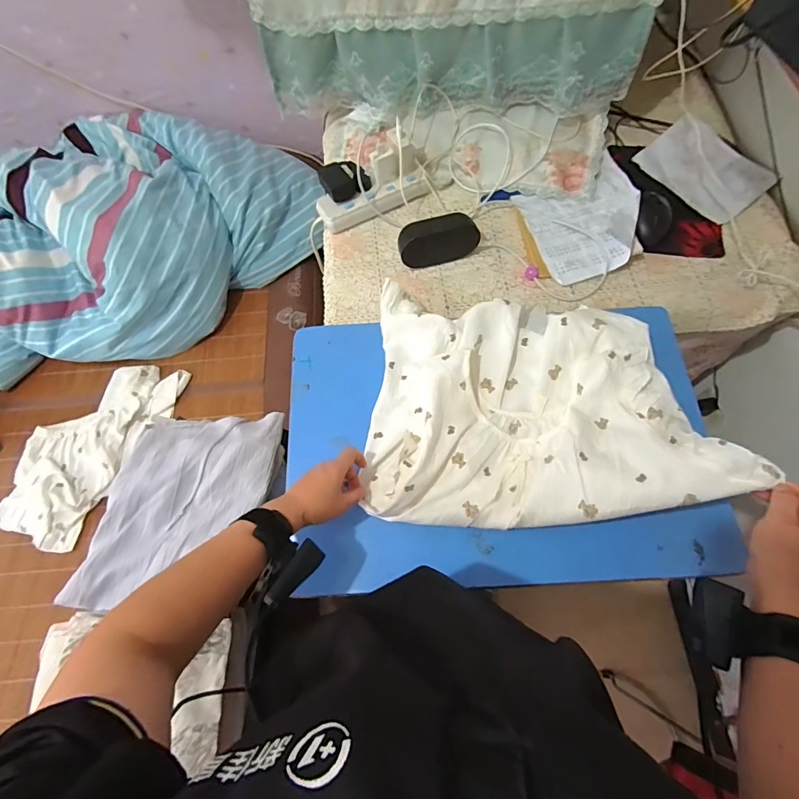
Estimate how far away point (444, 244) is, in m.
0.678
